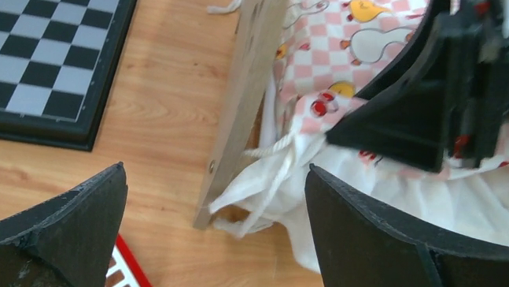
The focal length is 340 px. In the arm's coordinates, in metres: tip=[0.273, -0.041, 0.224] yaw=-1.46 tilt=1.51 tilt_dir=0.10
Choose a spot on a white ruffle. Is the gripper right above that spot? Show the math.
White ruffle: at (446, 208)
Going straight down, the gripper lands at: (176, 281)
Gap right in the image ≈ 0.183 m
Gap up in the image ≈ 0.026 m
Image right, in the arm's axes = (cos(yaw), sin(yaw)) = (cos(-1.46), sin(-1.46)) = (0.111, -0.994)
Image up, in the arm's axes = (-sin(yaw), cos(yaw)) = (0.994, 0.111)
Move = gap right * image right + gap up * image up = 0.183 * (0.111, -0.994) + 0.026 * (0.994, 0.111) = (0.046, -0.179) m
Goal = tip + move = (0.273, -0.041) + (0.046, -0.179) = (0.319, -0.220) m
Distance to move = sqrt(0.046^2 + (-0.179)^2) = 0.185 m
Lined up (within 0.02 m)? 0.185 >= 0.02, so no
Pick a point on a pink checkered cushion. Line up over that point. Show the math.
Pink checkered cushion: at (344, 27)
Going straight down, the gripper lands at: (176, 281)
Gap right in the image ≈ 0.129 m
Gap up in the image ≈ 0.194 m
Image right, in the arm's axes = (cos(yaw), sin(yaw)) = (cos(-1.46), sin(-1.46)) = (0.111, -0.994)
Image up, in the arm's axes = (-sin(yaw), cos(yaw)) = (0.994, 0.111)
Move = gap right * image right + gap up * image up = 0.129 * (0.111, -0.994) + 0.194 * (0.994, 0.111) = (0.207, -0.107) m
Goal = tip + move = (0.273, -0.041) + (0.207, -0.107) = (0.480, -0.148) m
Distance to move = sqrt(0.207^2 + (-0.107)^2) = 0.233 m
Lined up before the move (within 0.02 m)? 0.233 >= 0.02, so no
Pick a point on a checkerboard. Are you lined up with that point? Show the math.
Checkerboard: at (37, 42)
Going straight down, the gripper lands at: (176, 281)
Gap right in the image ≈ -0.189 m
Gap up in the image ≈ 0.245 m
Image right, in the arm's axes = (cos(yaw), sin(yaw)) = (cos(-1.46), sin(-1.46)) = (0.111, -0.994)
Image up, in the arm's axes = (-sin(yaw), cos(yaw)) = (0.994, 0.111)
Move = gap right * image right + gap up * image up = -0.189 * (0.111, -0.994) + 0.245 * (0.994, 0.111) = (0.223, 0.215) m
Goal = tip + move = (0.273, -0.041) + (0.223, 0.215) = (0.496, 0.174) m
Distance to move = sqrt(0.223^2 + 0.215^2) = 0.310 m
Lined up (within 0.02 m)? 0.310 >= 0.02, so no
